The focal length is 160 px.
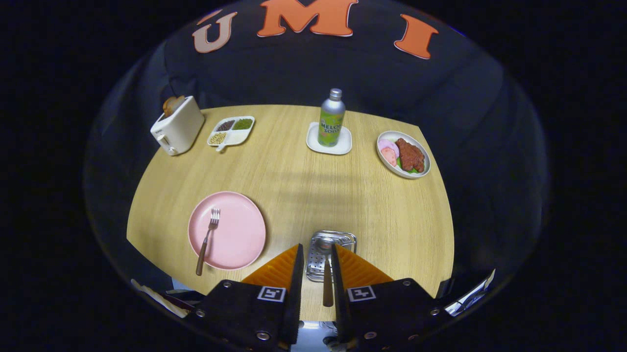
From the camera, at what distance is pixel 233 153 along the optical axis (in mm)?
437

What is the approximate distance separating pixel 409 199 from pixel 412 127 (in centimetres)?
40.3

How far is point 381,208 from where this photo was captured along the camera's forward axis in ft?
1.221

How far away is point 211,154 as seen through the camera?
0.429 m

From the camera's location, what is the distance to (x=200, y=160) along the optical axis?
414 mm

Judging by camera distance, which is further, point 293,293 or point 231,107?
point 231,107

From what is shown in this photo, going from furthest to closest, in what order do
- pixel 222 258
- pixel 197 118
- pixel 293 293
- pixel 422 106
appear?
pixel 422 106 > pixel 197 118 > pixel 222 258 > pixel 293 293

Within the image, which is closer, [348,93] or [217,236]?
[217,236]

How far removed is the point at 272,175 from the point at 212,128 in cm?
36.8

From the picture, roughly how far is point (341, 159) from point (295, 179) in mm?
146

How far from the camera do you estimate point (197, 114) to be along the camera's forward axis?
0.436m

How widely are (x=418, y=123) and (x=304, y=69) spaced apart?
2.026 ft

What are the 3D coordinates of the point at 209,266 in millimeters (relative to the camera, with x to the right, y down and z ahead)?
(-249, 224, 256)

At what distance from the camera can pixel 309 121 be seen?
0.535 metres

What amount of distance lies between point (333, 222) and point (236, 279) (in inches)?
10.69

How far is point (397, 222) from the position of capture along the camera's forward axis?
13.84 inches

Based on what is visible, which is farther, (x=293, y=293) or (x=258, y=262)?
(x=258, y=262)

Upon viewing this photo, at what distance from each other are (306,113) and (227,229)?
0.521 meters

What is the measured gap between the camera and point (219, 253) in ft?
0.907

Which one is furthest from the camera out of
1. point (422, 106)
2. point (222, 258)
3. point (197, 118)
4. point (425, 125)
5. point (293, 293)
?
point (425, 125)

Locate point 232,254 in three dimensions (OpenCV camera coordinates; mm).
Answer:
(-185, 180, 282)

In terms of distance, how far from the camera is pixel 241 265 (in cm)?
26.7

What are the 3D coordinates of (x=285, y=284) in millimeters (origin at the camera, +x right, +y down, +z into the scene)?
(-19, 70, 76)
